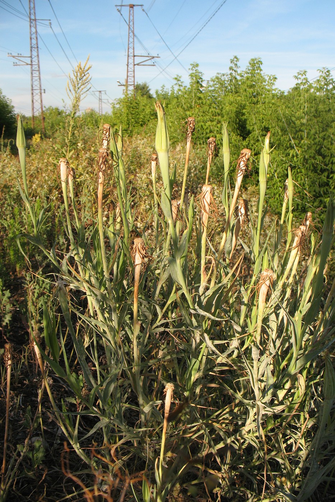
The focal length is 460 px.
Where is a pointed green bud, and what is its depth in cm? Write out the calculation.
Position in the image: (163, 147)
Endpoints: (158, 101), (170, 200)
Span in the image = sqrt((170 - 158)^2 + (200 - 101)^2) = 100 px
Actual span: about 12.1 cm
Distance from the camera = focal length * actual span / span in the image = 460 * 12.1 / 100 = 55.7 cm
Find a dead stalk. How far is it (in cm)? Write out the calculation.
Position in the image: (238, 185)
Endpoints: (212, 287), (247, 148)
Span in the image = sqrt((247 - 212)^2 + (287 - 148)^2) = 143 px
Actual span: about 20.4 cm
Distance from the camera = focal length * actual span / span in the image = 460 * 20.4 / 143 = 65.6 cm
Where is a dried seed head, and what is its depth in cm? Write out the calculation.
Position in the image: (207, 204)
Endpoints: (206, 227), (207, 184)
Span in the image = sqrt((207 - 206)^2 + (227 - 184)^2) = 43 px
Actual span: about 6.0 cm
Distance from the camera = focal length * actual span / span in the image = 460 * 6.0 / 43 = 64.2 cm
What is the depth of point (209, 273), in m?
0.70
